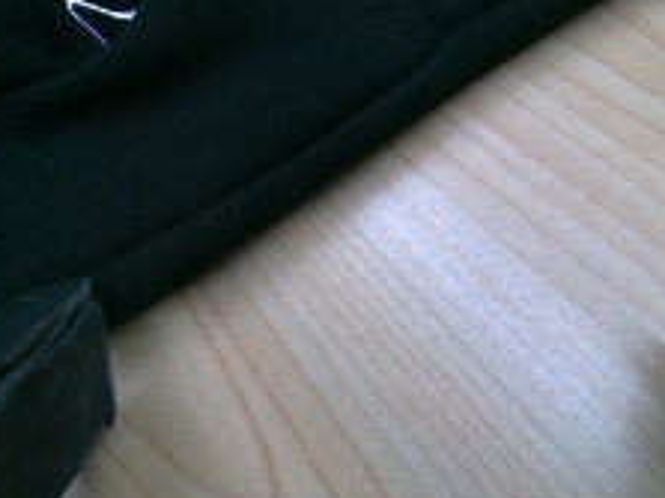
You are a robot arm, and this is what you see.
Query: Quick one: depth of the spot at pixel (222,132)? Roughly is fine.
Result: 10 centimeters
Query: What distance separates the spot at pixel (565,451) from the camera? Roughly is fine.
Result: 9 centimeters
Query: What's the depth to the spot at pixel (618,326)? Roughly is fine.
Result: 10 centimeters
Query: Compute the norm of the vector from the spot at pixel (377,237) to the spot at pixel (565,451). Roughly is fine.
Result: 4 centimeters
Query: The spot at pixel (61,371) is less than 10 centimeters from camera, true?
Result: yes
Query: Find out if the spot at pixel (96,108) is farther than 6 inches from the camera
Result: no
